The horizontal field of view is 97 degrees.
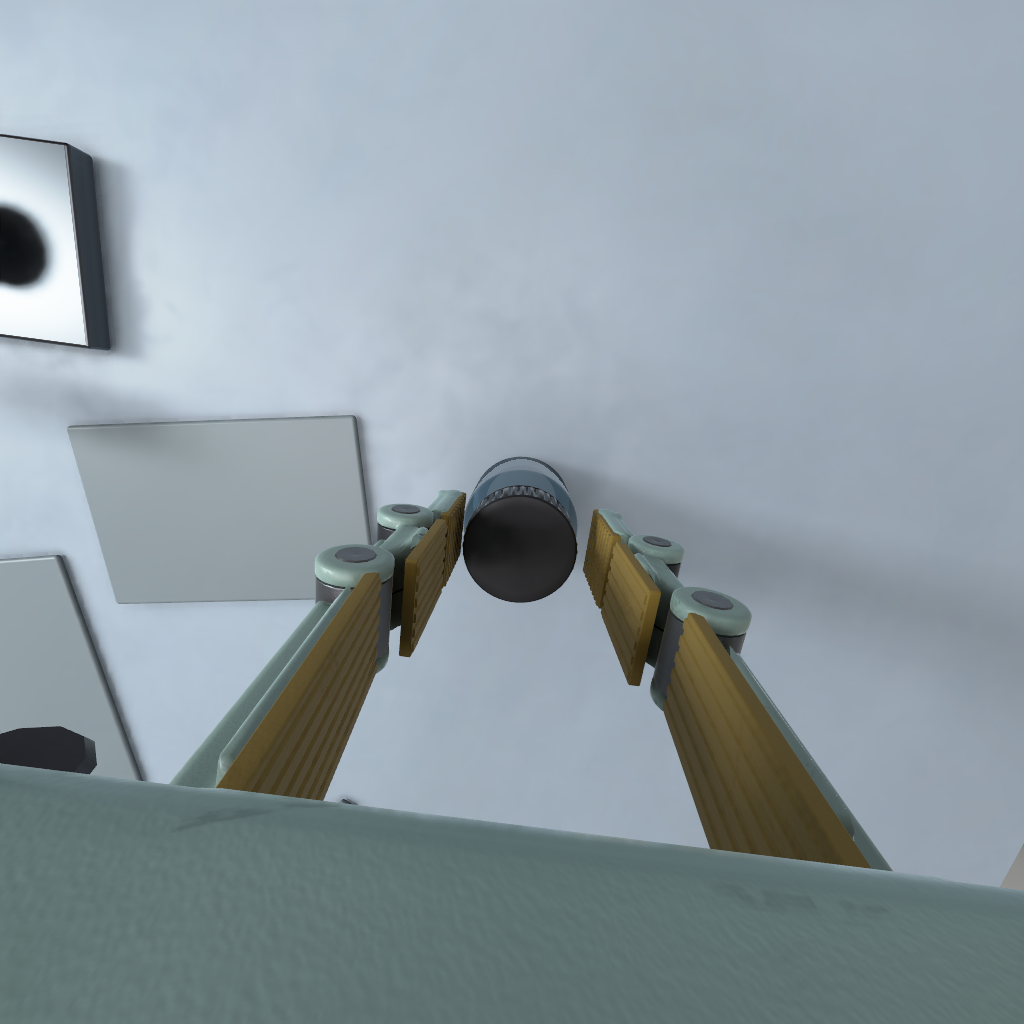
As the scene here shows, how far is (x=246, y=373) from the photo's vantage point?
271 mm

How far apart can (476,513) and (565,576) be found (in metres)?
0.049

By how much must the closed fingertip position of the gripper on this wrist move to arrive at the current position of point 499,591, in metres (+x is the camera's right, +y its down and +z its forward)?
(-0.012, 0.020, 0.006)

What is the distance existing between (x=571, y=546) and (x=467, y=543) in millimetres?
46

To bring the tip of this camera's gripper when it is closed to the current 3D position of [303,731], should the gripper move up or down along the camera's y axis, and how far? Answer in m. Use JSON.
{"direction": "down", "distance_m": 0.020}

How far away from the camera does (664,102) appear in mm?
231

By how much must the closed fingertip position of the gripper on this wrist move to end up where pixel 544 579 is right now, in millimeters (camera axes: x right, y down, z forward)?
(9, 14, 4)

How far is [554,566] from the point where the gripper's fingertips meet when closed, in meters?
0.015

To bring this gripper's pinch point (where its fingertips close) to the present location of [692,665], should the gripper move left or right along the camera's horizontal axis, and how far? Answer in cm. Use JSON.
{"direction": "right", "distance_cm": 3.8}

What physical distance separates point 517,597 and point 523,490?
49mm

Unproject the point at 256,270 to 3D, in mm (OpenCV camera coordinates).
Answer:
(-144, -136, 256)

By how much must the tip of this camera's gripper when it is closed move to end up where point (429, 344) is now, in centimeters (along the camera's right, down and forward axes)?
(-5.4, -11.4, 6.5)

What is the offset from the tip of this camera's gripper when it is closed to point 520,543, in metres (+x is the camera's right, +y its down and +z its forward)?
(-0.002, -0.002, 0.000)

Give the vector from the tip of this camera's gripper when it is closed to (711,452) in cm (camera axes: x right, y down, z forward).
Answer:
(11.5, -5.2, 7.7)

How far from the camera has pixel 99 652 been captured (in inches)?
12.74

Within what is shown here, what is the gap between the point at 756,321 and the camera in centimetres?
25.7

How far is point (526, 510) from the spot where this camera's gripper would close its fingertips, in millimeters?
17

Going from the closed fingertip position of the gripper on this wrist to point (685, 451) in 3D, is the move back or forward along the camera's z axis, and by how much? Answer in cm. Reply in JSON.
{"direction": "forward", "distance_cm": 7.7}

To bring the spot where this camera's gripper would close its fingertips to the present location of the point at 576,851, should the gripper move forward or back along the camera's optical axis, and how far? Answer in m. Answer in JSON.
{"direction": "back", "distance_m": 0.171}

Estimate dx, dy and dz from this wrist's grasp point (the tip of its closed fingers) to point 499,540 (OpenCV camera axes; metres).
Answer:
(-0.012, -0.004, 0.000)
